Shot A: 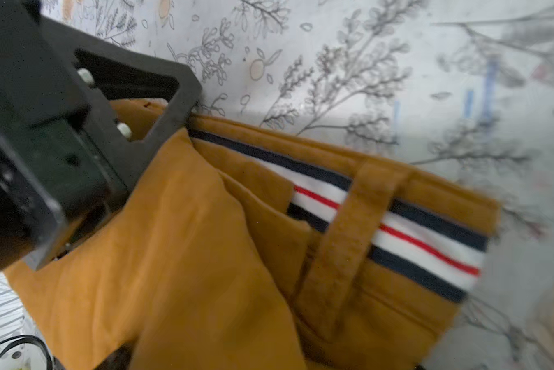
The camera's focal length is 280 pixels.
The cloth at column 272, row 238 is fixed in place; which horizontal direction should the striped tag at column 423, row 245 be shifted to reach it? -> left
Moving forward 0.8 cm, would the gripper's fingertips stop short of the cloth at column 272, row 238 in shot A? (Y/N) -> Y.
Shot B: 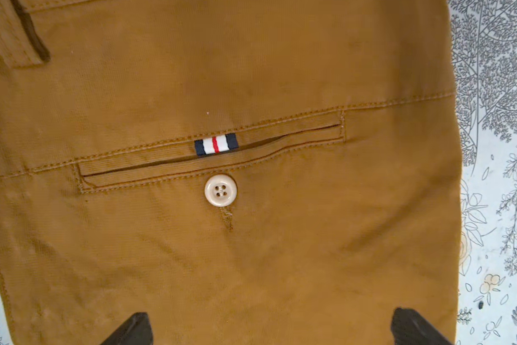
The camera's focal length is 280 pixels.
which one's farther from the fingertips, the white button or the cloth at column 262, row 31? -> cloth
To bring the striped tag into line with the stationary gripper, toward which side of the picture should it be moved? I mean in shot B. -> right
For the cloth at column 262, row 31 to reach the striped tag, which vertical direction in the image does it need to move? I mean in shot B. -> down
